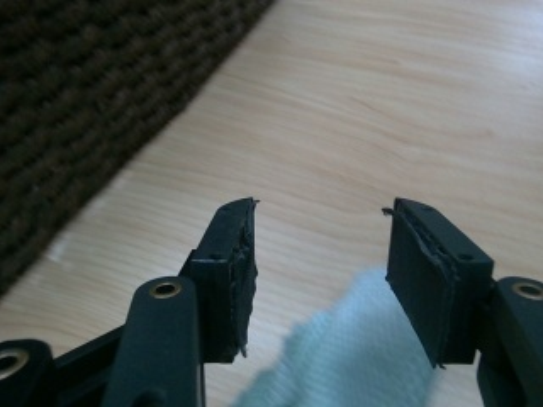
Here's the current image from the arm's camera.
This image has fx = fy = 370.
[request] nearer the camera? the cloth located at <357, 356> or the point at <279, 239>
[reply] The cloth located at <357, 356>.
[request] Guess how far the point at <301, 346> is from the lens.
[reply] Approx. 16.4 centimeters.
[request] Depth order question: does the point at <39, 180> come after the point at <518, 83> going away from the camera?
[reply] No.
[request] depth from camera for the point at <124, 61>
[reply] Approx. 21.4 centimeters.
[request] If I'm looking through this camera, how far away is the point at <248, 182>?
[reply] Approx. 22.4 centimeters.
